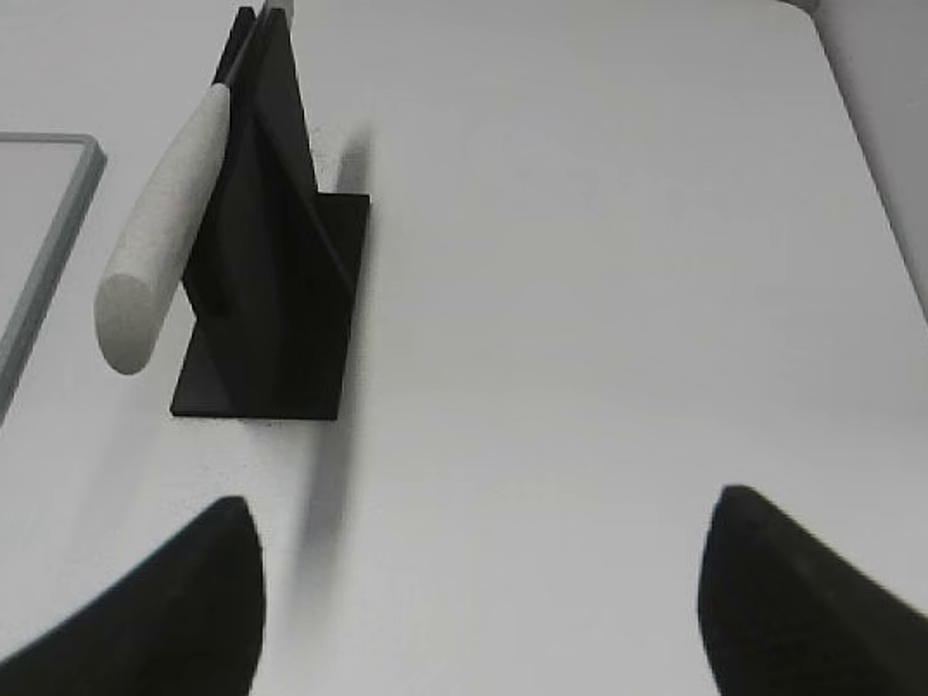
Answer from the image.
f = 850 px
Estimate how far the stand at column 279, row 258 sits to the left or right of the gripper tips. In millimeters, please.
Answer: Left 93 mm
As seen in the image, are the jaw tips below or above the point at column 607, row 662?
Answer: Above
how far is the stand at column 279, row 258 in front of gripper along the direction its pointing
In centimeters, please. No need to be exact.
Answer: 29 cm
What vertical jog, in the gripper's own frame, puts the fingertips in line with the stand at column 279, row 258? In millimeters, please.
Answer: Down 39 mm
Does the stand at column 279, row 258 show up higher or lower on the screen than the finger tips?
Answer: Higher
